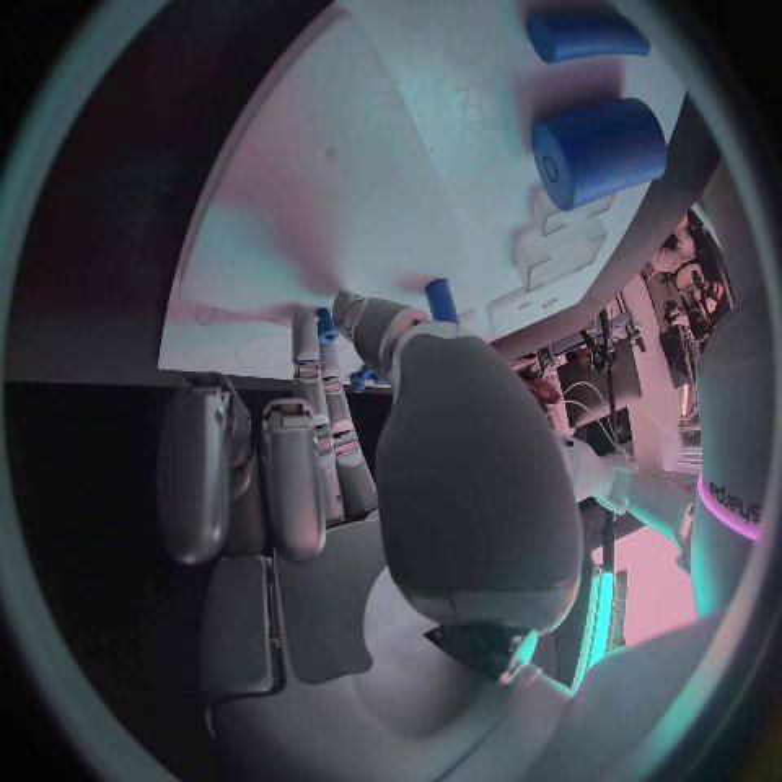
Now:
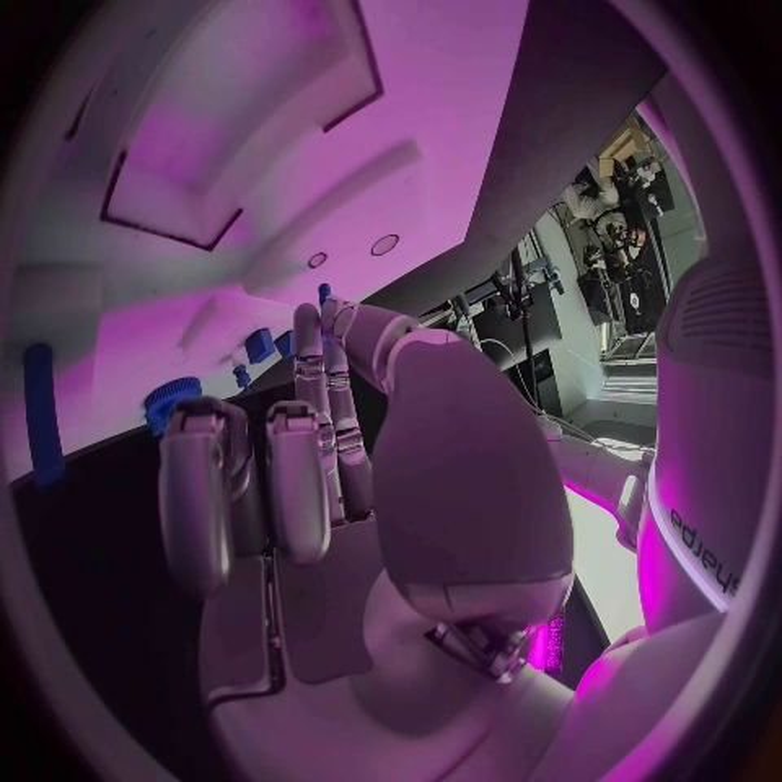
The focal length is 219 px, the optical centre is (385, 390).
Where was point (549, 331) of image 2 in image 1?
[630, 389]
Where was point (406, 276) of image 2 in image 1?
[537, 322]
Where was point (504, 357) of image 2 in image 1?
[585, 411]
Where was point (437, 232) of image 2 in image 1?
[568, 297]
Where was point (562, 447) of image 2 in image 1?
[636, 481]
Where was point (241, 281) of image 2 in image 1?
[490, 303]
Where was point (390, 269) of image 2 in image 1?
[537, 316]
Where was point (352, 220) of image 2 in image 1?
[547, 290]
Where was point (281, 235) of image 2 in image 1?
[519, 288]
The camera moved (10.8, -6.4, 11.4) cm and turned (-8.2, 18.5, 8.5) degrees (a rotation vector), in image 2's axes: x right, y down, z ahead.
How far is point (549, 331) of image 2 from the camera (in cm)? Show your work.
Match in image 1: (630, 389)
Lens distortion: too large to triangulate
Depth by eye ≈ 117.8 cm
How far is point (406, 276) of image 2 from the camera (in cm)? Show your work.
Match in image 1: (537, 322)
Lens distortion: too large to triangulate
Depth by eye ≈ 25.6 cm
